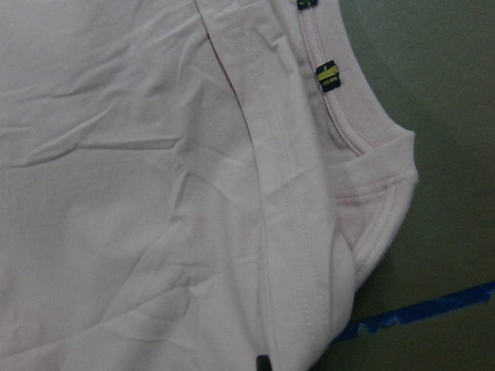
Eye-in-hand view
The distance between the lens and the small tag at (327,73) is 21.1 centimeters.
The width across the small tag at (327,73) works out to 1.3 centimeters.
